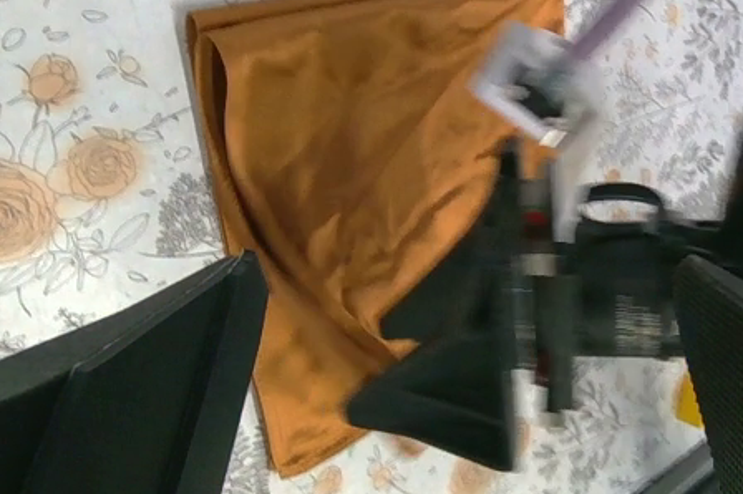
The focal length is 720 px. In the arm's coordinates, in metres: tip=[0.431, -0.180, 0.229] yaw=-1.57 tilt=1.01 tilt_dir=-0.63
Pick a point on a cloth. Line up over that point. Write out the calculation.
Cloth: at (350, 133)
Going straight down, the gripper lands at: (128, 174)
Offset right in the picture ≈ 0.110 m
Offset up in the picture ≈ 0.013 m
Picture right, in the arm's axes = (cos(yaw), sin(yaw)) = (cos(-1.57), sin(-1.57)) = (0.001, -1.000)
Picture up, in the arm's axes = (-sin(yaw), cos(yaw)) = (1.000, 0.001)
Move = offset right × picture right + offset up × picture up = 0.110 × (0.001, -1.000) + 0.013 × (1.000, 0.001) = (0.013, -0.110) m
Target = tip + move = (0.431, -0.180) + (0.013, -0.110) = (0.444, -0.290) m
Distance to move = √(0.013² + (-0.110)²) = 0.111 m
Lined up before the move (within 0.02 m)? 0.111 ≥ 0.02, so no
